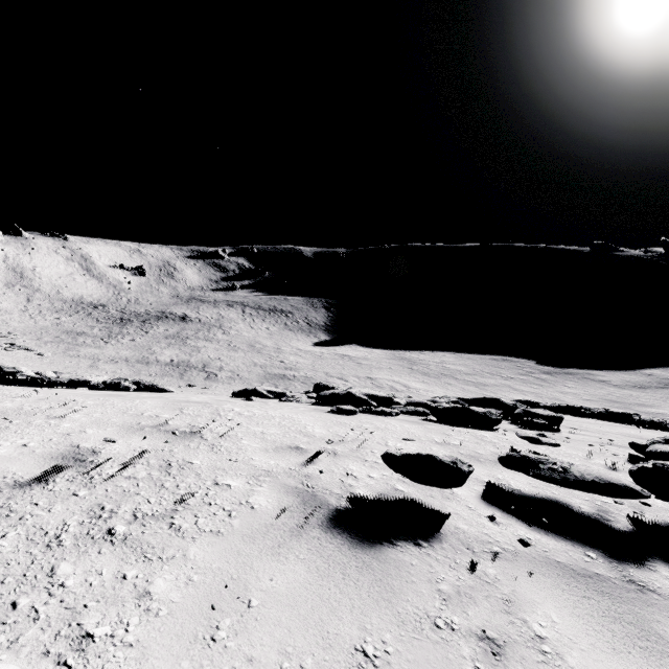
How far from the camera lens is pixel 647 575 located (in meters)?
2.23

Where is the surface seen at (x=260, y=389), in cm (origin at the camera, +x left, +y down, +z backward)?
(206, 153, -934)

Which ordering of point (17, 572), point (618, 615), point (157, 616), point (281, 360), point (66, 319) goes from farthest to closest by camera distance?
point (66, 319)
point (281, 360)
point (618, 615)
point (17, 572)
point (157, 616)

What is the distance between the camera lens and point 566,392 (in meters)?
35.2

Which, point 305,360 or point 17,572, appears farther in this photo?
point 305,360

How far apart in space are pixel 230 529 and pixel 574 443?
6.26 meters

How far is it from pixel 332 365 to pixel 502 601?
39247 millimetres

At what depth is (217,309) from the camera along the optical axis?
72750 mm

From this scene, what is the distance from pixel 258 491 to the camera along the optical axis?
8.99 feet

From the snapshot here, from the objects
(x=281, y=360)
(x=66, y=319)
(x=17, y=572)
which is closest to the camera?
(x=17, y=572)

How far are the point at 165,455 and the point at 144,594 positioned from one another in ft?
6.07

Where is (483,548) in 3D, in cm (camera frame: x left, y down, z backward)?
(-102, 146, -229)

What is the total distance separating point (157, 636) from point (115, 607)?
10.8 inches

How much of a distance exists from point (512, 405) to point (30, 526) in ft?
34.2

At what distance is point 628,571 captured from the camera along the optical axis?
225cm

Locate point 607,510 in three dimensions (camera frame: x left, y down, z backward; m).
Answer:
(-2.62, 1.69, -3.20)

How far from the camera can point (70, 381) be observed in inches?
317

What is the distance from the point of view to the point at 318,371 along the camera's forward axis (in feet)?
122

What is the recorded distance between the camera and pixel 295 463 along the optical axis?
11.2 ft

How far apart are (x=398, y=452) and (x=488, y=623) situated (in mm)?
1365

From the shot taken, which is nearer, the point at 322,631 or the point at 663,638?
the point at 322,631

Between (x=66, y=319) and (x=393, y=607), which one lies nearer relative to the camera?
(x=393, y=607)

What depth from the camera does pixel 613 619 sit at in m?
1.79
